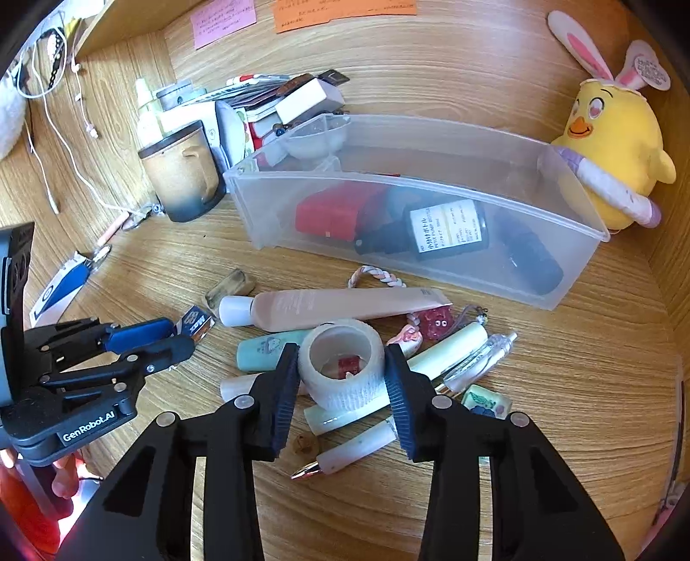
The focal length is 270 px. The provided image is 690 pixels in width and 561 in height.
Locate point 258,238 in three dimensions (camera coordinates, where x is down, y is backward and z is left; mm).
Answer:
(-42, -225, 72)

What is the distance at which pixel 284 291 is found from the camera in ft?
0.57

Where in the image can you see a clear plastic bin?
(431, 268)

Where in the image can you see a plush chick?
(612,151)

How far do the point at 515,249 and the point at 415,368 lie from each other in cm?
8.8

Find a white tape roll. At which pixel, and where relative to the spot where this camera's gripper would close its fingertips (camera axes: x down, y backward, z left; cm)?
[341, 365], offset (0.2, 0.2, 0.0)

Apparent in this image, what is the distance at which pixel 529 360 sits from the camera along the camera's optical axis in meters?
0.13

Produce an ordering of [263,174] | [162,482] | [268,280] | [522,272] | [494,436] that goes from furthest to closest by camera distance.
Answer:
[268,280]
[263,174]
[522,272]
[494,436]
[162,482]

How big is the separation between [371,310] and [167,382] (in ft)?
0.49

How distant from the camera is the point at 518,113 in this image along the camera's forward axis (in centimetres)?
24.0

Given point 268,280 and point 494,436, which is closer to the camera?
point 494,436

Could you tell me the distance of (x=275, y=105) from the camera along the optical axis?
11.57 inches

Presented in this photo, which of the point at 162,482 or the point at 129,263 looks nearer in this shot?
the point at 162,482

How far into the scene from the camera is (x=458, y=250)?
15.0cm

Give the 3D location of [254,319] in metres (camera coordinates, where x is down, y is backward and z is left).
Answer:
(0.020, -0.161, 0.054)

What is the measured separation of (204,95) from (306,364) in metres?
0.42

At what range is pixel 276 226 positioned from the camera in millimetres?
204

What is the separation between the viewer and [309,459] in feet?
0.37

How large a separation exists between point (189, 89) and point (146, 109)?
179 mm

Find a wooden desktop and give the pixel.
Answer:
[560, 388]

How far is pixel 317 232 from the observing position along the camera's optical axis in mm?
191
